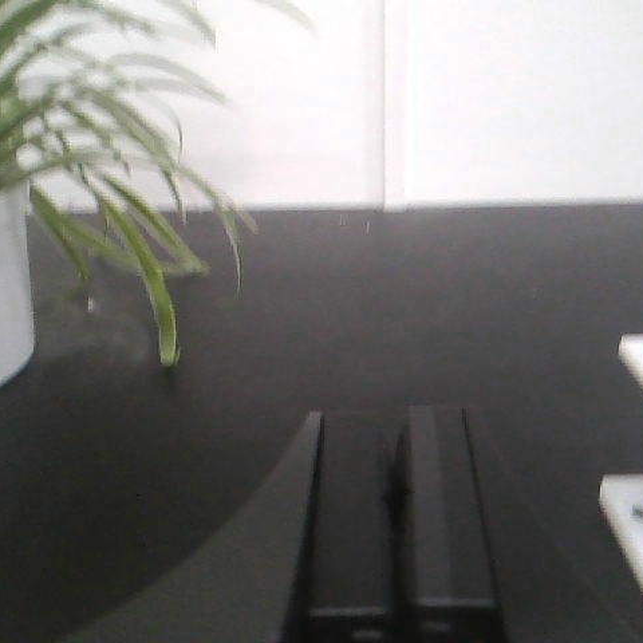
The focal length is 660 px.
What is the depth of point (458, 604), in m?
0.073
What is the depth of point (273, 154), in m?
0.819
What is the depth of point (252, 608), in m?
0.066
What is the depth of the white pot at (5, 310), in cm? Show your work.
Physical size ≈ 13.5 cm
Edges: (5, 193), (5, 382)
Size in pixels = 382 - 193 = 189 px
Depth = focal length · physical size / size in pixels = 660 · 13.5 / 189 = 47.1 cm
